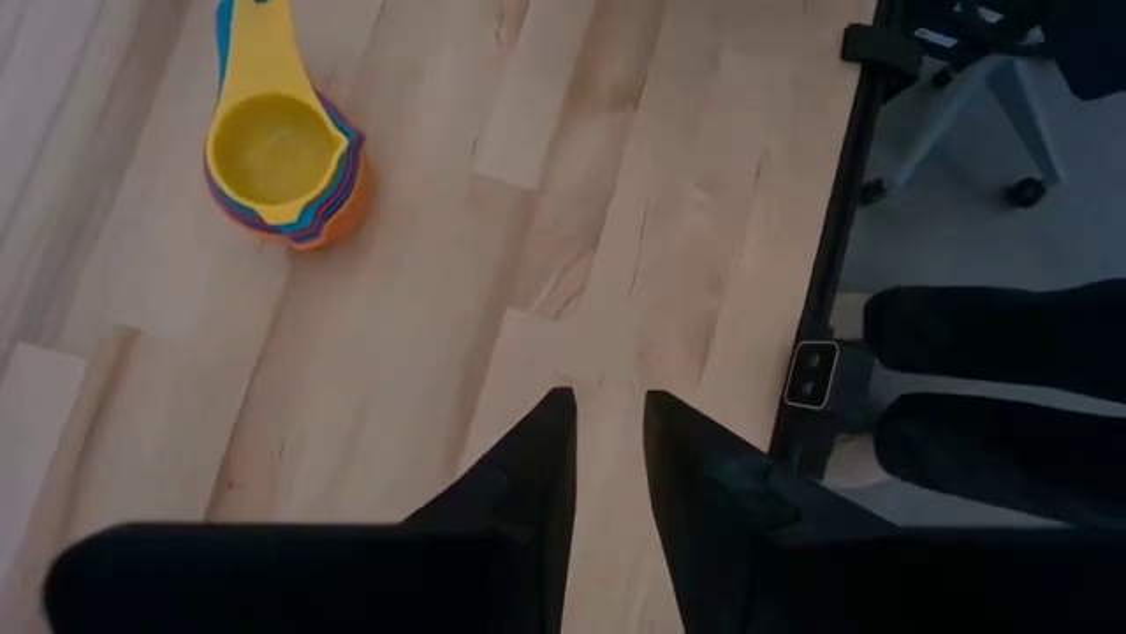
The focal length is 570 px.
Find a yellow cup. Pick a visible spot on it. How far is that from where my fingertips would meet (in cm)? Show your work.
Where the fingertips would meet: pixel (619, 422), depth ~ 11.0 cm
Yellow cup: pixel (287, 159), depth ~ 31.9 cm
Ahead = object depth - fingertip depth = 31.9 - 11.0 = 20.9 cm
Right of the fingertips ~ -16.7 cm
Down from the fingertips ~ -11.1 cm
Distance = sqrt(ahead**2 + right**2 + down**2) = sqrt(20.9**2 + (-16.7)**2 + (-11.1)**2) = 29.0 cm
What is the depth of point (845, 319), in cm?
125.5
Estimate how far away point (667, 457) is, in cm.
8.9
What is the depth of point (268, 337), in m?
0.354
